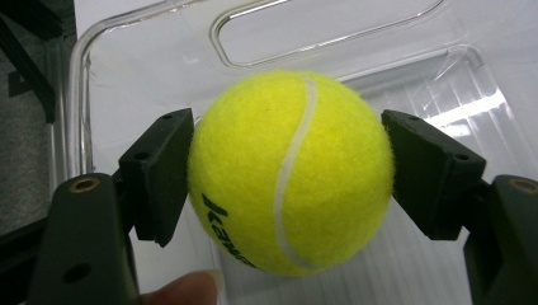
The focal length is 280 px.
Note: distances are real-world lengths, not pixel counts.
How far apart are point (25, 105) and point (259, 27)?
1.227m

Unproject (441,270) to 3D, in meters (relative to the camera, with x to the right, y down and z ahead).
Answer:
(0.074, 0.051, 0.118)

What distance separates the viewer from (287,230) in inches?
2.98

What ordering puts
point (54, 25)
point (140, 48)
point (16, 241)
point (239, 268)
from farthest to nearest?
point (54, 25), point (140, 48), point (239, 268), point (16, 241)

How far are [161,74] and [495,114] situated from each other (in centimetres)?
17.8

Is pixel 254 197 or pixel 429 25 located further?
pixel 429 25

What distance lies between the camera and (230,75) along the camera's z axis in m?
0.157

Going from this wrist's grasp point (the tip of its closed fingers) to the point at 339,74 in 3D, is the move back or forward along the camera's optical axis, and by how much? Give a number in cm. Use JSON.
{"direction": "forward", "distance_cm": 3.6}

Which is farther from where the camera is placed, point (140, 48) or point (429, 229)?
point (140, 48)

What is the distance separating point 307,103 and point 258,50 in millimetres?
91

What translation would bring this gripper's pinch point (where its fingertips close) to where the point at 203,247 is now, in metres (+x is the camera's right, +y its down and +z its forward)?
(-0.037, 0.051, 0.029)

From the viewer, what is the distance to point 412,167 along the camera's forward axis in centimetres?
8.8

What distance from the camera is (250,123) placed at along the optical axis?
0.077 meters

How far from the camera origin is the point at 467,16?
14.1cm

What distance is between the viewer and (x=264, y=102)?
80 millimetres

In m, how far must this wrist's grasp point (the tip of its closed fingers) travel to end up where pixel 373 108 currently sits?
0.060

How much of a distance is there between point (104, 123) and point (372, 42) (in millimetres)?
159

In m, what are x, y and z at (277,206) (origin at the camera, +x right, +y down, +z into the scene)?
(0.002, 0.014, 0.073)

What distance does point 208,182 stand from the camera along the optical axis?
0.269 feet

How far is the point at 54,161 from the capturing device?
93.4cm

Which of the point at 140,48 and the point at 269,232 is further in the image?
the point at 140,48

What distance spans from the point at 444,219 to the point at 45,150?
1.200 metres

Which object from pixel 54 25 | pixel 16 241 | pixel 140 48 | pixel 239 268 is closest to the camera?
pixel 16 241

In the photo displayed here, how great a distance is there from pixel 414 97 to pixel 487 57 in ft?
0.134

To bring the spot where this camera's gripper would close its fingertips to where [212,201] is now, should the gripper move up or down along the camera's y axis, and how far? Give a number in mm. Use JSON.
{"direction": "down", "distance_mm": 19}

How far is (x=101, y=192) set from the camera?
0.069m

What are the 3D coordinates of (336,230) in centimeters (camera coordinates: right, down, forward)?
(1.9, 2.2, 7.8)
